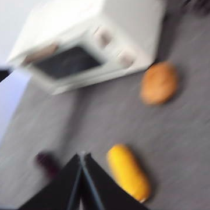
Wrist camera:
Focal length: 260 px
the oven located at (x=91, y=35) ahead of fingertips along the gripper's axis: 44.3 cm
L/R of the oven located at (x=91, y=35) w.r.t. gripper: Right
